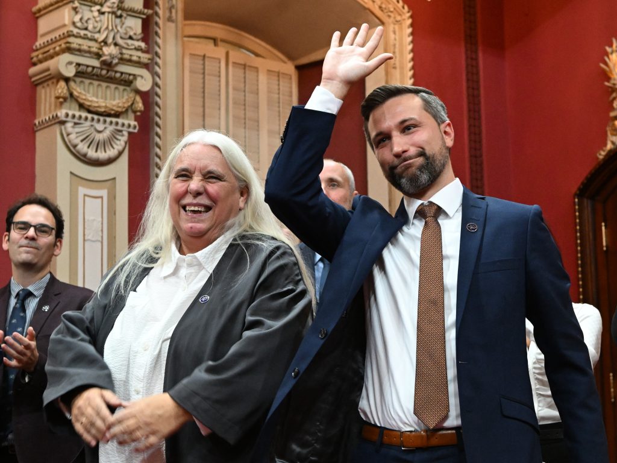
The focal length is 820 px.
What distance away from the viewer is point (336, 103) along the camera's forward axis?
6.52 feet

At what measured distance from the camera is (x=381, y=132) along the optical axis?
6.87 feet

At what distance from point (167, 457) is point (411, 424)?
571 millimetres

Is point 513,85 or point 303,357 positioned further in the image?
point 513,85

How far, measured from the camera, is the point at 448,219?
206cm

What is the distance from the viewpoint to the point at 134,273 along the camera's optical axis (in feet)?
7.22

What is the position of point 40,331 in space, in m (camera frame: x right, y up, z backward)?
(-1.01, -0.37, -3.09)

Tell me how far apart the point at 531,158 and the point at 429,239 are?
4783mm

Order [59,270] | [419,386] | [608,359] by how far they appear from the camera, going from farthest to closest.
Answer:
[608,359]
[59,270]
[419,386]

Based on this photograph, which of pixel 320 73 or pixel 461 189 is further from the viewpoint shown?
pixel 320 73

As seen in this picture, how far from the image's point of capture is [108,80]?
4.46 metres

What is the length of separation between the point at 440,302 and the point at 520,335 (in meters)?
0.20

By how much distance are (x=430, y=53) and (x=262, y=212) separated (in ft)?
14.5

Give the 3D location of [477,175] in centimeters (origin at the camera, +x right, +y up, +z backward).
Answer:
(133, 44, -648)

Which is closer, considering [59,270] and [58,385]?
[58,385]

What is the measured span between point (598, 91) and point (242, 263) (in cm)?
466

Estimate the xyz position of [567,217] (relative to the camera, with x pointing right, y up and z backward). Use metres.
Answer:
(1.94, 0.11, -6.17)

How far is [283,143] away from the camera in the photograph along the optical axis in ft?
6.54

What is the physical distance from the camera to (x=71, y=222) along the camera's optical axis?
4285 millimetres

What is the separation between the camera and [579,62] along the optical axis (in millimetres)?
6145

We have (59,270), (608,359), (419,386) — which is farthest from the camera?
(608,359)

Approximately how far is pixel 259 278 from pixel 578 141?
15.5 feet

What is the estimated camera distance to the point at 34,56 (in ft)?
14.7
